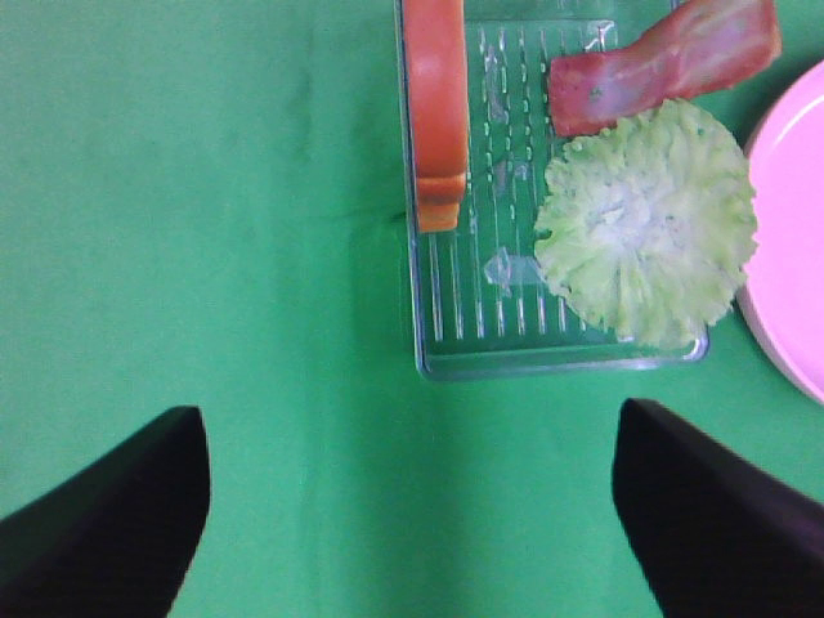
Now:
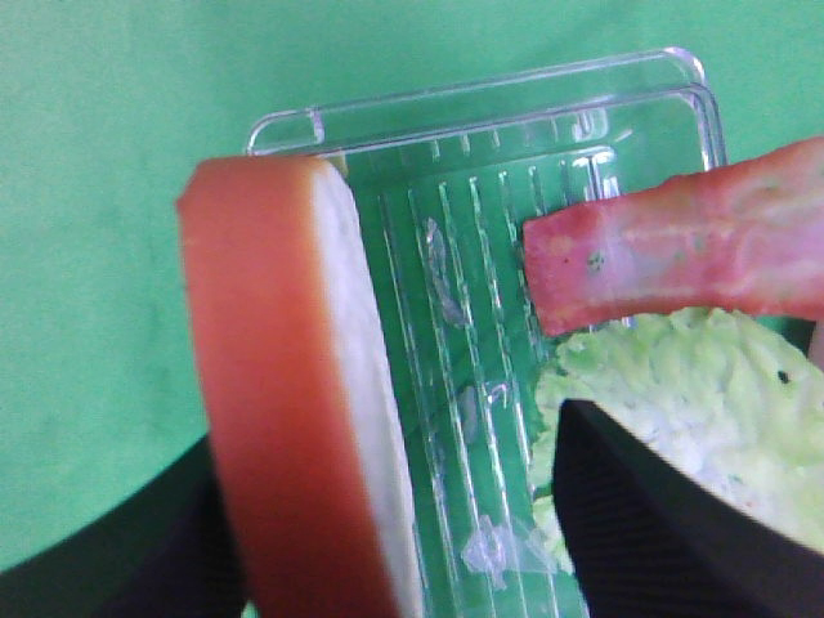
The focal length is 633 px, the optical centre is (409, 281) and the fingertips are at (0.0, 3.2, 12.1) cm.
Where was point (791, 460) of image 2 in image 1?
[702, 187]
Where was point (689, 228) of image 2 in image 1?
[655, 59]
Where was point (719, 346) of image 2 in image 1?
[665, 126]
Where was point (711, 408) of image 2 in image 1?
[658, 173]
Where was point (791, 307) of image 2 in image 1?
[707, 85]
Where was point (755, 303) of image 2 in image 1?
[688, 89]
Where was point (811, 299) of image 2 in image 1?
[718, 77]
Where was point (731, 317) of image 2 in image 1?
[674, 102]
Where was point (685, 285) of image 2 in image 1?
[651, 97]
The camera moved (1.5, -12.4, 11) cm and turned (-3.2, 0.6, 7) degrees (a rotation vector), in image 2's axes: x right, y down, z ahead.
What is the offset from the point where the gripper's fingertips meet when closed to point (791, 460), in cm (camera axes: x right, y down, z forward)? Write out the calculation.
Match in image 1: (702, 187)
Lens distortion: small
Corrected for the turn = (702, 187) rotated by (3.2, -0.6, -7) degrees = (681, 116)
Parallax in y = 116 − 460 = -344 px
Pixels from centre = 116 − 281 = -165 px
Depth = (focal length × move down − pixels from centre × move ahead) / parallax = (633 × (-12.4) − (-165) × 11) / (-344) = (-7849.2 − (-1815)) / (-344) = -6034.2 / (-344) = 17.5 cm
Right of the camera ≈ 10.4 cm
Down from the camera ≈ 4.9 cm
Offset = (right, down, depth) − fingertips = (10.4, 4.9, 17.5) − (0.0, 3.2, 12.1) = (10.4, 1.7, 5.4) cm
Would the fingertips close on that exact spot? no
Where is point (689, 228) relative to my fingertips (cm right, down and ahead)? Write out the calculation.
Match in image 1: (655, 59)
Lens distortion: small
Corrected for the turn = (655, 59) rotated by (3.2, -0.6, -7) degrees = (621, -9)
Parallax in y = -9 − 228 = -237 px
Pixels from centre = -9 − 281 = -290 px
Depth = (focal length × move down − pixels from centre × move ahead) / parallax = (633 × (-12.4) − (-290) × 11) / (-237) = (-7849.2 − (-3190)) / (-237) = -4659.2 / (-237) = 19.7 cm
Right of the camera = (x − centre x) × depth / focal length = (689 − 409) × 19.7 / 633 = 8.7 cm
Down from the camera = (y − centre y) × depth / focal length = (228 − 281) × 19.7 / 633 = -1.6 cm
Offset = (right, down, depth) − fingertips = (8.7, -1.6, 19.7) − (0.0, 3.2, 12.1) = (8.7, -4.8, 7.6) cm
Would the fingertips close on that exact spot? no
